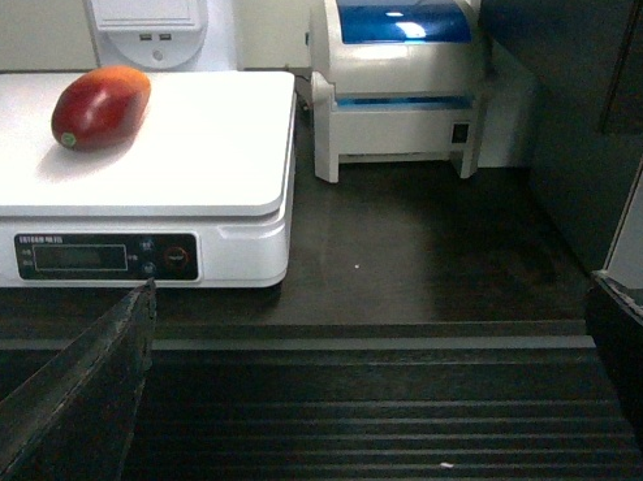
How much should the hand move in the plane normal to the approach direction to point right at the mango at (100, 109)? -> left by 17.6 cm; down by 8.2 cm
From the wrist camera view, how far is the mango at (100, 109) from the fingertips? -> 35.1 cm
